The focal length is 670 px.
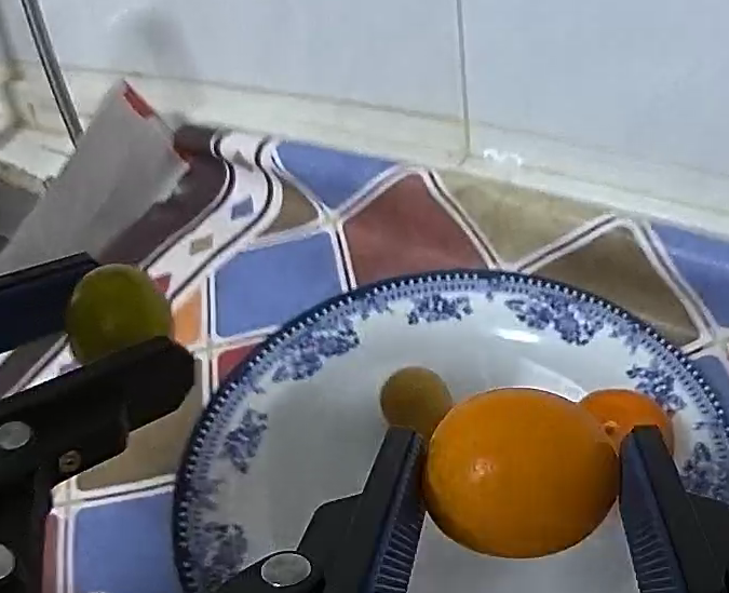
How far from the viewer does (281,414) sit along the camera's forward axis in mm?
283

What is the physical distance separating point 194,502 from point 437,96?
22.5 centimetres

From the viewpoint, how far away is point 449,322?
30.2 centimetres

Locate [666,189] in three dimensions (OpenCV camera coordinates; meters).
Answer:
(0.138, -0.049, 0.281)

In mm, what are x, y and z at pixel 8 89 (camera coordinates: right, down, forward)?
(-382, -201, 598)

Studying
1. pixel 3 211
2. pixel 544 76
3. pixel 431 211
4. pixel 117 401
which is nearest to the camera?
pixel 117 401

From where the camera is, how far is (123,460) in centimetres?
28.8

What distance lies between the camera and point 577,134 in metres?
0.296

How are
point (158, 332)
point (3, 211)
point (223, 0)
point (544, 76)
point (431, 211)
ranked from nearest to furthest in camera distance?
point (158, 332)
point (544, 76)
point (431, 211)
point (223, 0)
point (3, 211)

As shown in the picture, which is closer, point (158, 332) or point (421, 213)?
point (158, 332)

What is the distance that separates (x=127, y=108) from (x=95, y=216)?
69mm

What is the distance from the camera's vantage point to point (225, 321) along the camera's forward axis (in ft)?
1.126

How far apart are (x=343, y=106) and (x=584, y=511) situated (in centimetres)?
30.7

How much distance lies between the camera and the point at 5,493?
0.321 ft

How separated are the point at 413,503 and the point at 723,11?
0.226 m

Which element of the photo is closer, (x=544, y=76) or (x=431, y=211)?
(x=544, y=76)

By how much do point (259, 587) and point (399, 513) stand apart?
2.5 centimetres

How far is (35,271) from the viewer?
15.5 cm

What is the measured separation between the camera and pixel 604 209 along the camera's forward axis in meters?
0.288

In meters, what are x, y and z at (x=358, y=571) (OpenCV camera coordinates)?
(-0.002, 0.034, 0.078)

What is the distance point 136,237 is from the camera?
0.408 meters

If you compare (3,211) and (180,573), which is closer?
(180,573)

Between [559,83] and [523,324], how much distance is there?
112 mm
